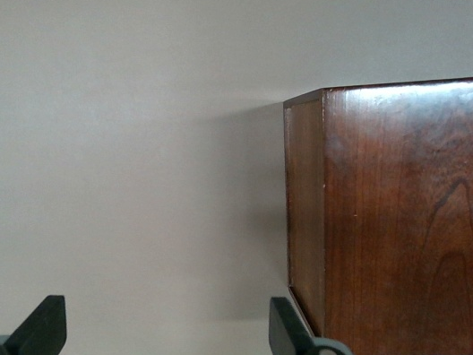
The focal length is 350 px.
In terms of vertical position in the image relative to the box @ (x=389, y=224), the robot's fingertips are further down.
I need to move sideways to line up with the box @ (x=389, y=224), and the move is 24.9 centimetres to the right.
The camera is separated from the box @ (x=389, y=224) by 41.2 centimetres.
